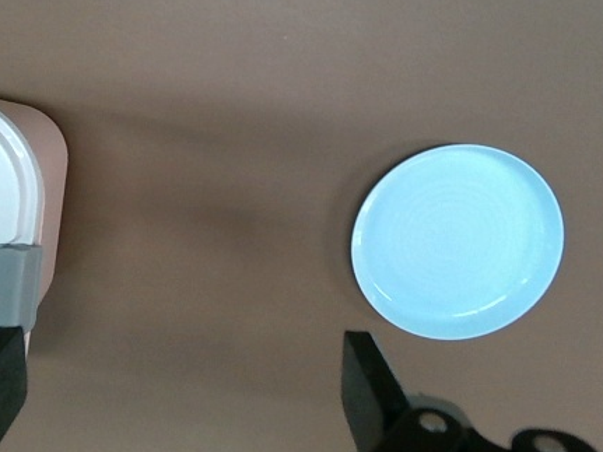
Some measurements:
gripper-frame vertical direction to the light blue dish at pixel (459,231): down
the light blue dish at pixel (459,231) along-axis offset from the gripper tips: 321 mm
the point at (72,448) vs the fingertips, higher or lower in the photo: lower
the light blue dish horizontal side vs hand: right
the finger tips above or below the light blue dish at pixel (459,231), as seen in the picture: below
